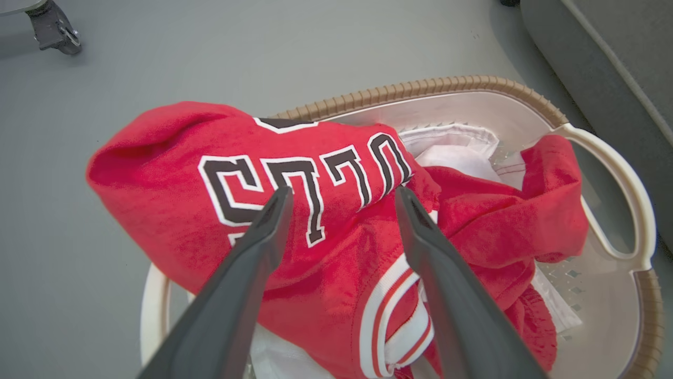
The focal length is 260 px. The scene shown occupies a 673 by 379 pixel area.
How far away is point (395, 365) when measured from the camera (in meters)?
0.168

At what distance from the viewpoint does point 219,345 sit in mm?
53

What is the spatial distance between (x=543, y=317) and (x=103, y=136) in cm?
46.7

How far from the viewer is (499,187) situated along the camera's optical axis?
0.194m

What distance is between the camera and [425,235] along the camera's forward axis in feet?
0.262

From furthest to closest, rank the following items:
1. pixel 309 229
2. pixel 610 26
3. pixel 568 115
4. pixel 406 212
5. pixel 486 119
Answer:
pixel 568 115 → pixel 610 26 → pixel 486 119 → pixel 309 229 → pixel 406 212

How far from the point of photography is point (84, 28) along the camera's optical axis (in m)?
0.339

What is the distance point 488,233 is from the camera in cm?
16.5

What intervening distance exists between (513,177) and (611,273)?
9.7cm

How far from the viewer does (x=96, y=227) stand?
267mm

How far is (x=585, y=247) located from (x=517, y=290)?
8.2 cm

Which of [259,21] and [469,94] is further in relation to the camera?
[259,21]

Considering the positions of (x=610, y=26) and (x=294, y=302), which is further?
(x=610, y=26)

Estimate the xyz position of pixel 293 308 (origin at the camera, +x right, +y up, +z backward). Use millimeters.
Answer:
(-26, -74, -149)

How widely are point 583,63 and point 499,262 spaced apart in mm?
348

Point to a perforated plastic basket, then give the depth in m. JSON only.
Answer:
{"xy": [620, 294], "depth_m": 0.171}

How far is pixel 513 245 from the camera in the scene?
6.12 inches

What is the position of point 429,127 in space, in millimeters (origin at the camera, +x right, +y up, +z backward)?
(84, 49, -232)
